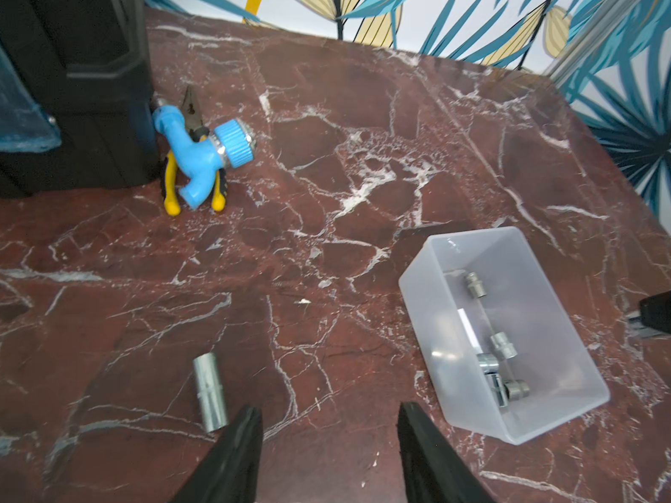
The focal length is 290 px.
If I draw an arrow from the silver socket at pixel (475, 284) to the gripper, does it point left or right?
left
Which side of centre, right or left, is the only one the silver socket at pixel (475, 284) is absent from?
left
